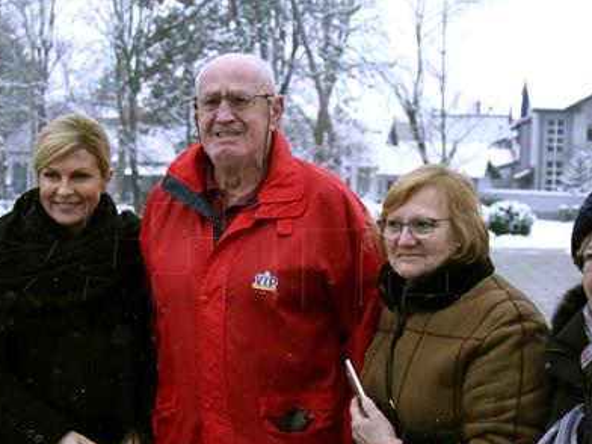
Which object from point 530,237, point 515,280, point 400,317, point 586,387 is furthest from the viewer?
point 530,237

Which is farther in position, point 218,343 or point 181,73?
point 181,73

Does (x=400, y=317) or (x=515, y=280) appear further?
(x=515, y=280)

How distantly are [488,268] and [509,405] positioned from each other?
1.39 feet

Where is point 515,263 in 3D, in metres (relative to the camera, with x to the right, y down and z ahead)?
(5.24, 1.00, 23.77)

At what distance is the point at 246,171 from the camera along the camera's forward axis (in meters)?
3.20

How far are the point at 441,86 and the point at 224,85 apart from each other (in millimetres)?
36132

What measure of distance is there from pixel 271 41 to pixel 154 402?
3624 cm

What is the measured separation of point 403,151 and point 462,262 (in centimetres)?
6710

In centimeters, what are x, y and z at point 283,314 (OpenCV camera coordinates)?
(-4, 29, 299)

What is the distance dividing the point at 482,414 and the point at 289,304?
2.29 feet

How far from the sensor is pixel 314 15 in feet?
128

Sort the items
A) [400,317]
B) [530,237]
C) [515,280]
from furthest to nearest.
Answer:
1. [530,237]
2. [515,280]
3. [400,317]

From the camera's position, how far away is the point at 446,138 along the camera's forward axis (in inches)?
1545

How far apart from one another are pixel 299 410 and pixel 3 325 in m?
1.01

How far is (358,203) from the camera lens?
320 cm

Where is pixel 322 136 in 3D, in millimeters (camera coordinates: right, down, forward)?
(1038, -3424, 39476)

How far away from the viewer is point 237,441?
9.77ft

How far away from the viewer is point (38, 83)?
136ft

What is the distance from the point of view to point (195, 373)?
3034 mm

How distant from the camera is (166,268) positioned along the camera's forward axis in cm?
313

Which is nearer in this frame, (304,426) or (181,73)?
(304,426)

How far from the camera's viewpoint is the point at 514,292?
279 centimetres
